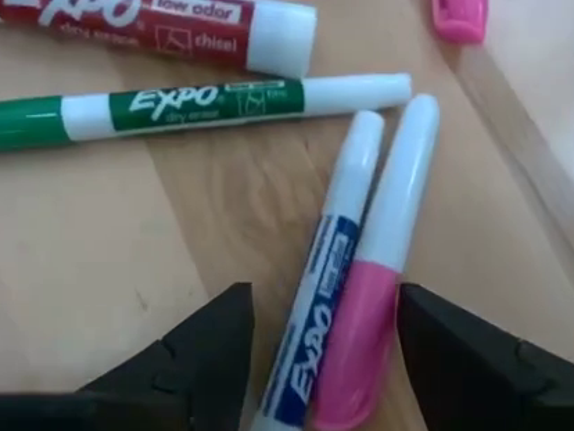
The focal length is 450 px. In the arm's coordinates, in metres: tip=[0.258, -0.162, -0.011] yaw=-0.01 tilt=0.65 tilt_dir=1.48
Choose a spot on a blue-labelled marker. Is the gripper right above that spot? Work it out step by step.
Blue-labelled marker: pixel (318, 300)
Where the gripper would land: (328, 306)
Gap right in the picture ≈ -0.004 m
Gap up in the picture ≈ 0.000 m
Picture right, in the arm's axes = (cos(yaw), sin(yaw)) = (cos(-0.01), sin(-0.01)) = (1.000, -0.010)
Picture up, in the arm's axes = (-sin(yaw), cos(yaw)) = (0.010, 1.000)
Move = gap right · picture right + gap up · picture up = -0.004 · (1.000, -0.010) + 0.000 · (0.010, 1.000) = (-0.004, 0.000) m
Target = tip + move = (0.258, -0.162) + (-0.004, 0.000) = (0.254, -0.162) m
Distance to move = √((-0.004)² + 0.000²) = 0.004 m
Lined up (within 0.02 m)? 0.004 < 0.02, so yes
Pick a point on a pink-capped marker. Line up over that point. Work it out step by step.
Pink-capped marker: pixel (375, 319)
Where the gripper would land: (328, 306)
Gap right in the picture ≈ 0.009 m
Gap up in the picture ≈ -0.004 m
Picture right, in the arm's axes = (cos(yaw), sin(yaw)) = (cos(-0.01), sin(-0.01)) = (1.000, -0.010)
Picture up, in the arm's axes = (-sin(yaw), cos(yaw)) = (0.010, 1.000)
Move = gap right · picture right + gap up · picture up = 0.009 · (1.000, -0.010) + (-0.004) · (0.010, 1.000) = (0.009, -0.004) m
Target = tip + move = (0.258, -0.162) + (0.009, -0.004) = (0.267, -0.166) m
Distance to move = √(0.009² + (-0.004)²) = 0.010 m
Already lined up (within 0.02 m)? 0.010 < 0.02, so yes
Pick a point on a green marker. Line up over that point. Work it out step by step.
Green marker: pixel (118, 112)
Where the gripper would land: (328, 306)
Gap right in the picture ≈ -0.051 m
Gap up in the picture ≈ 0.044 m
Picture right, in the arm's axes = (cos(yaw), sin(yaw)) = (cos(-0.01), sin(-0.01)) = (1.000, -0.010)
Picture up, in the arm's axes = (-sin(yaw), cos(yaw)) = (0.010, 1.000)
Move = gap right · picture right + gap up · picture up = -0.051 · (1.000, -0.010) + 0.044 · (0.010, 1.000) = (-0.051, 0.045) m
Target = tip + move = (0.258, -0.162) + (-0.051, 0.045) = (0.207, -0.117) m
Distance to move = √((-0.051)² + 0.045²) = 0.068 m
Already lined up (within 0.02 m)? 0.068 ≥ 0.02, so no
